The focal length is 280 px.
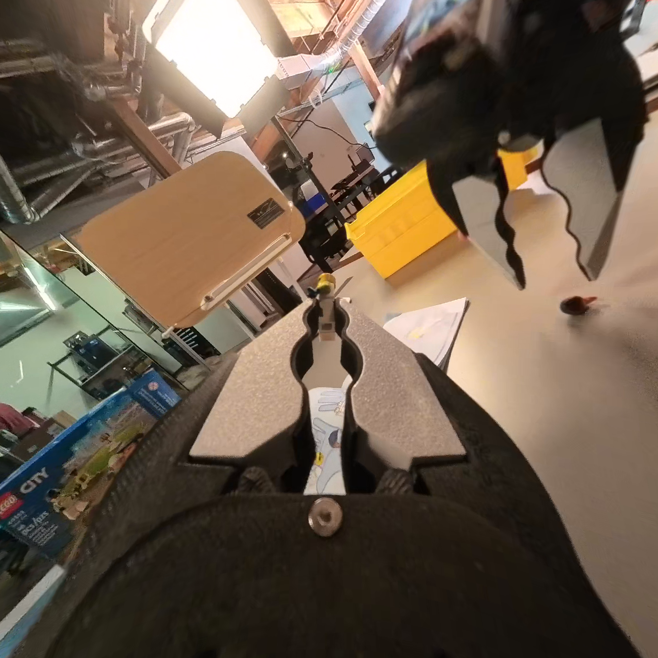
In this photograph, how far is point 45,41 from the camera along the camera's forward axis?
6.753 ft

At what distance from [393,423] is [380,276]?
48.9 cm

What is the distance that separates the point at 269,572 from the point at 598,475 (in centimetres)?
15.7

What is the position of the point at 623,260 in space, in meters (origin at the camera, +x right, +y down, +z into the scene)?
(0.223, -0.052, 0.209)

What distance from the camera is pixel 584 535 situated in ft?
0.372

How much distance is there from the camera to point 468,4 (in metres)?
0.074

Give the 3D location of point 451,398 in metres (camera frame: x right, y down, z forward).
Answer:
(0.035, 0.020, 0.079)

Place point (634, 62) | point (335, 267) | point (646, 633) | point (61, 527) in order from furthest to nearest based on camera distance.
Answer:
1. point (335, 267)
2. point (61, 527)
3. point (634, 62)
4. point (646, 633)

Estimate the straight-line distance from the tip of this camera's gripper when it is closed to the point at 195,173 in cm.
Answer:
52.9

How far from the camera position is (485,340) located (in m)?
0.233

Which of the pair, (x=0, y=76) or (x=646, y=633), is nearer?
(x=646, y=633)

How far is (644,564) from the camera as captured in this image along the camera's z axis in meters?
0.099

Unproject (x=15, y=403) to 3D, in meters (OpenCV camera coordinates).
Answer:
(-4.822, 1.152, 4.248)

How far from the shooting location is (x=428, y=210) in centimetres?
44.9

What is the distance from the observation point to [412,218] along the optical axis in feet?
1.491

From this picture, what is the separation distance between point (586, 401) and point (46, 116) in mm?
3847

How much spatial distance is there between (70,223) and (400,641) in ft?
14.459

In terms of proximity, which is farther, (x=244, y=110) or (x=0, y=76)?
(x=0, y=76)

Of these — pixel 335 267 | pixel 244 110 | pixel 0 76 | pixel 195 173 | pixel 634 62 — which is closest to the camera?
pixel 634 62

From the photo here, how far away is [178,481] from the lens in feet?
0.194

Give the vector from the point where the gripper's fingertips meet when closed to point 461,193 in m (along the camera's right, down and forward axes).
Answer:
(0.088, -0.075, 0.031)

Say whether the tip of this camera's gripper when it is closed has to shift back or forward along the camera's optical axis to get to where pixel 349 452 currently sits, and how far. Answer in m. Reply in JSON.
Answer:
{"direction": "forward", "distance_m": 0.033}

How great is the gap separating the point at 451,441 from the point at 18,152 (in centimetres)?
405.8

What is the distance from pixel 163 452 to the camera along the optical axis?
2.54 inches

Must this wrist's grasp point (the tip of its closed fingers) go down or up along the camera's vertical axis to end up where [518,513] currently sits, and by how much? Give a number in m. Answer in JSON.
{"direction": "down", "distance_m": 0.052}

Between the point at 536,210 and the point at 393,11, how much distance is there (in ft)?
22.151

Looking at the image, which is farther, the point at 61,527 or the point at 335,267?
the point at 335,267
